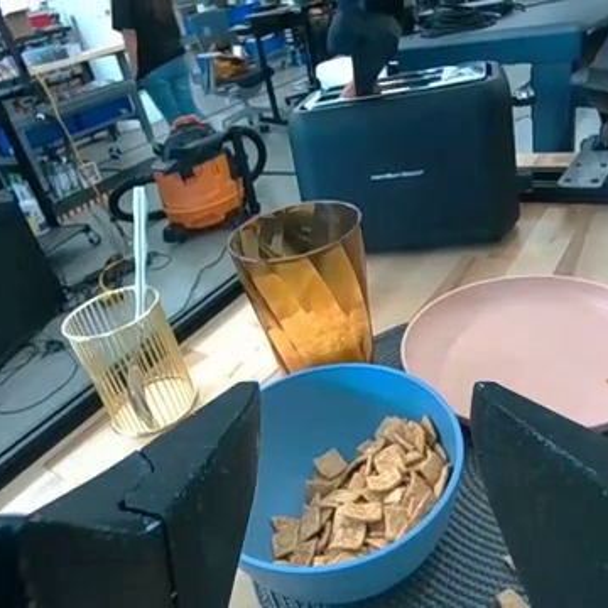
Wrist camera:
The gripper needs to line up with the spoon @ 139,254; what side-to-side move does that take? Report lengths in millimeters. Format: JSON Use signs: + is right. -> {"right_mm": -163}
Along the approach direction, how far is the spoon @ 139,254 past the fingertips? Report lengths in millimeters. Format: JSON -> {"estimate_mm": 356}
